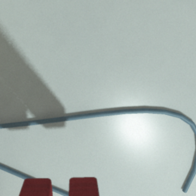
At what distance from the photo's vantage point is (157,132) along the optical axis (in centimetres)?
12.6

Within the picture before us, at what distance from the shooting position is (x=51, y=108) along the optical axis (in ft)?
0.361

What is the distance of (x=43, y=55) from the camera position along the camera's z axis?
97 mm

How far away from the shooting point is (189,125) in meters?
0.127

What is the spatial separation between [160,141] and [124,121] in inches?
1.18

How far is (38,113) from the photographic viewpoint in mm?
110

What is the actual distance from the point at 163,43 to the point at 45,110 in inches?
3.03

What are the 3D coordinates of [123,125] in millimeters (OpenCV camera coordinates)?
(16, 18, 121)

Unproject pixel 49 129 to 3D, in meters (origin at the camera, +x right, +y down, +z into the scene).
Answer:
(-0.031, 0.021, 0.115)

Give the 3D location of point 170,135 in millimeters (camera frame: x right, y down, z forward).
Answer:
(47, 25, 128)

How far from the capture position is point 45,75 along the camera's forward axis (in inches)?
4.01

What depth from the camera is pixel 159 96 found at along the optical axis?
4.57 inches

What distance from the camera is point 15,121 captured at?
0.361ft

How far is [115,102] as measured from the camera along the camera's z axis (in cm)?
11.4
